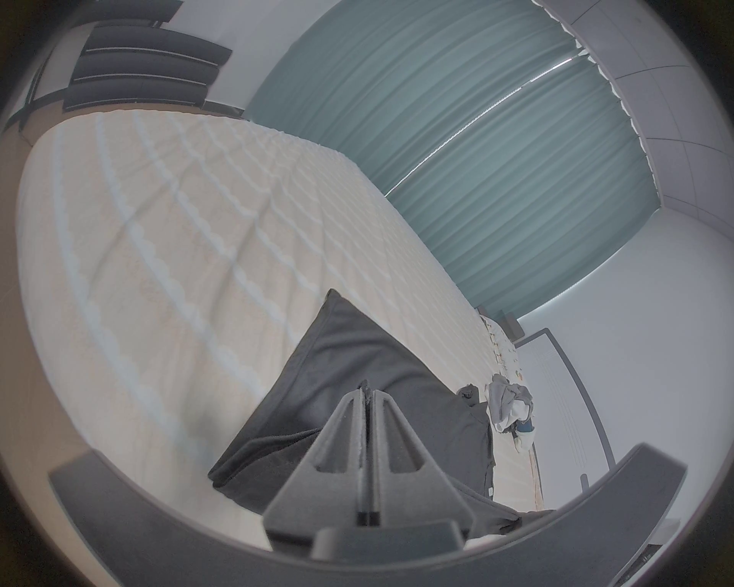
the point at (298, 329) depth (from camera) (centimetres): 23
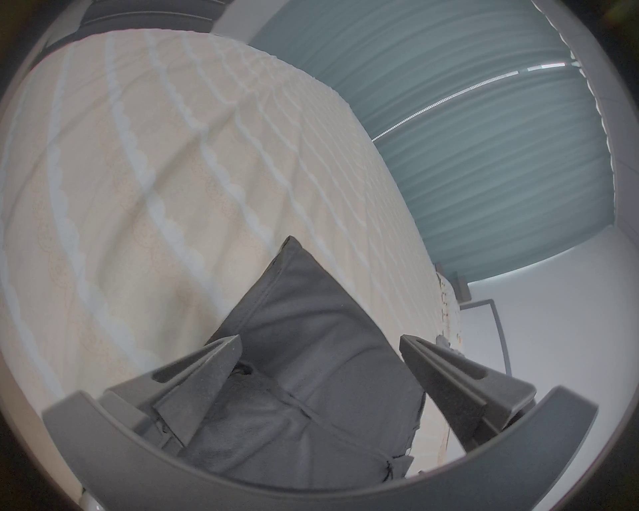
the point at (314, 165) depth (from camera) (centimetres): 30
